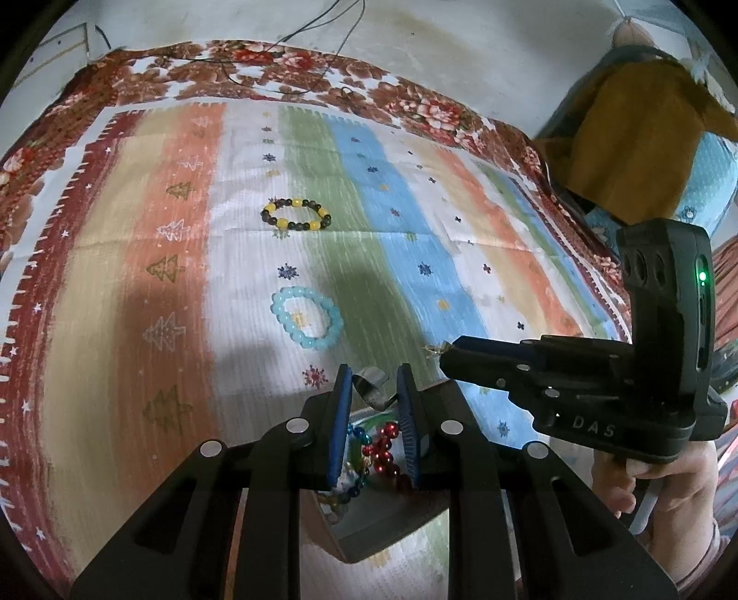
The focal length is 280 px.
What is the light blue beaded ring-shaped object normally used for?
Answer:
Wearing on the wrist
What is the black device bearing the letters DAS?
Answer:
A hand-held gripper
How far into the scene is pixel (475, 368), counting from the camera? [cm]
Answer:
14
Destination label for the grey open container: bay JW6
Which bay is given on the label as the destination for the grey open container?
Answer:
JW6
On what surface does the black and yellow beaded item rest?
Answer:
The striped cloth
